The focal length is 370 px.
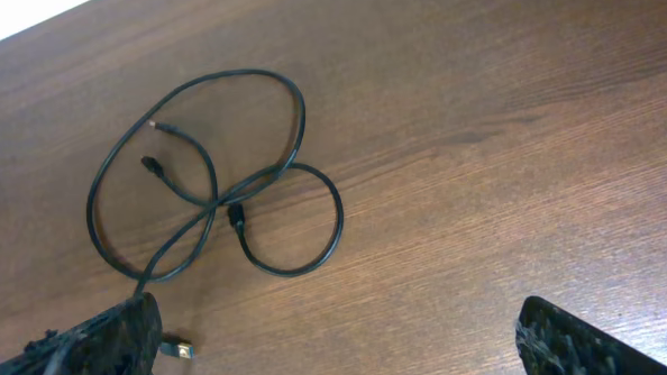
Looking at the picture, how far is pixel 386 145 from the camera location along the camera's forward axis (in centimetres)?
35.9

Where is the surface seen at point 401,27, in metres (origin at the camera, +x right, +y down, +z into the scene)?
(0.075, -0.177, 0.400)

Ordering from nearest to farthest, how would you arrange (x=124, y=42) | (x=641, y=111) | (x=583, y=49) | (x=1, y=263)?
(x=641, y=111), (x=583, y=49), (x=1, y=263), (x=124, y=42)

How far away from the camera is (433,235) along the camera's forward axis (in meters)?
0.321

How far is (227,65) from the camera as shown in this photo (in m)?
0.440

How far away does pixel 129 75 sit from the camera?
0.472 m

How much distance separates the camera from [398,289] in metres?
0.314

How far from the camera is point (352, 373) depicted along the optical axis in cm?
30.1

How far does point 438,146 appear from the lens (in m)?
0.347

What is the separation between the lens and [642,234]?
285 millimetres

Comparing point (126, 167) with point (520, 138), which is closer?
point (520, 138)

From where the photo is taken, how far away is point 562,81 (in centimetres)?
33.9

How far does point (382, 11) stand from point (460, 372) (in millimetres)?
372

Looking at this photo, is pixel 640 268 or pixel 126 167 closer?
pixel 640 268

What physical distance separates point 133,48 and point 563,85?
0.514 m

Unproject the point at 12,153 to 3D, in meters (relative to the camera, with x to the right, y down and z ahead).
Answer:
(-0.417, -0.045, 0.476)

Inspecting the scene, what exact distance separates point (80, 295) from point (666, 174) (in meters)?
0.563

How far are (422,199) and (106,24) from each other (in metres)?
0.504

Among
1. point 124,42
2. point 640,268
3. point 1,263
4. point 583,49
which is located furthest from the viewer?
point 124,42

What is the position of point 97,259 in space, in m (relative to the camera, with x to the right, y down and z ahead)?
(-0.255, 0.078, 0.393)

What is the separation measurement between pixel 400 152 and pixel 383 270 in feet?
0.373

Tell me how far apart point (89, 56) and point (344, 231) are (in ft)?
1.445
